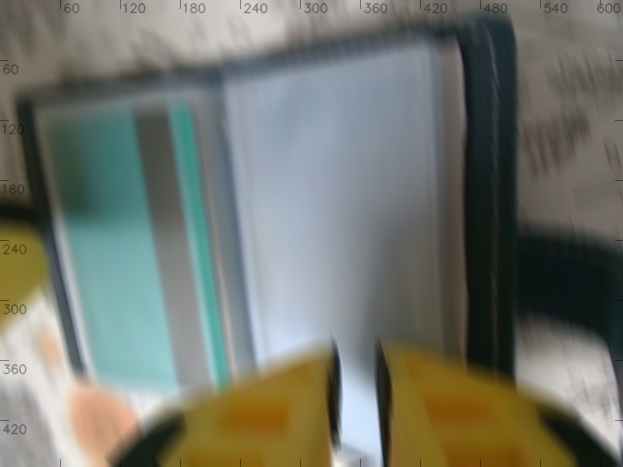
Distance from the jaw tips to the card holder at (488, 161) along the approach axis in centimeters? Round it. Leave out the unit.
1

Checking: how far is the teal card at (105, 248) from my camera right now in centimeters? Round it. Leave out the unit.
13

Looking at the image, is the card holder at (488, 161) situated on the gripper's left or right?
right

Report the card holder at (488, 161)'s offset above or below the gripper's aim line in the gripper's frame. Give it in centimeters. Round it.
4 up

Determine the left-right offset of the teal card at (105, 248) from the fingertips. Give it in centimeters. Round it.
8 to the left

